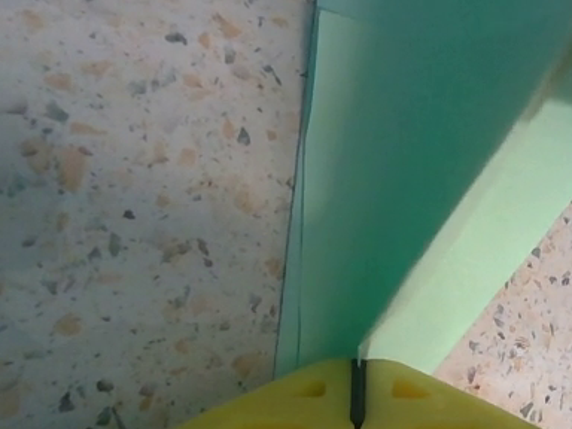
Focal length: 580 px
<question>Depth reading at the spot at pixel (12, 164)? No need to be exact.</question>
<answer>0.07 meters.</answer>
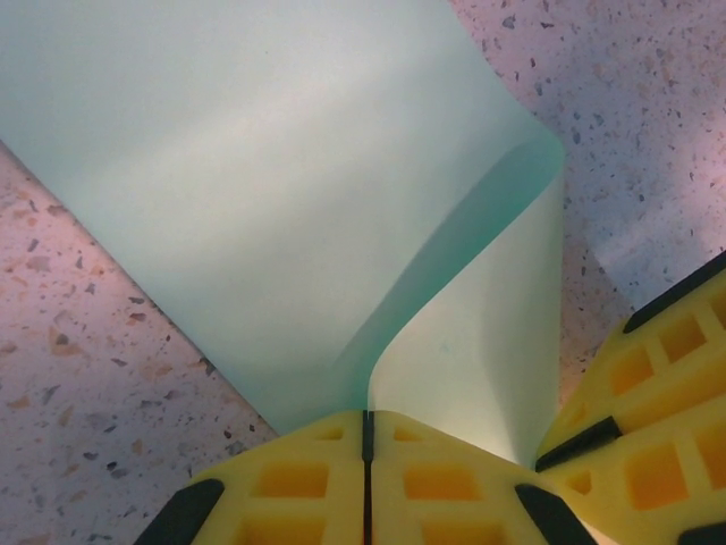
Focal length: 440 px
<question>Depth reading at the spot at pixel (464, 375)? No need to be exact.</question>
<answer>0.10 meters.</answer>
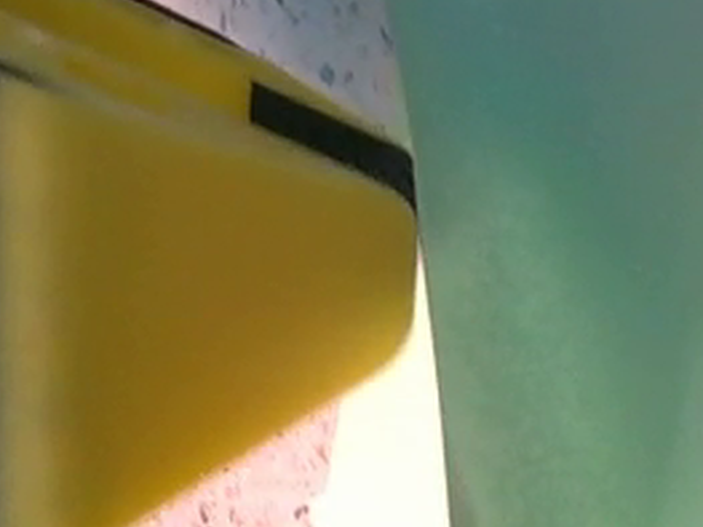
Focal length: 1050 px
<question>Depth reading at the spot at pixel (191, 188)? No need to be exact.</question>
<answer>0.07 meters.</answer>
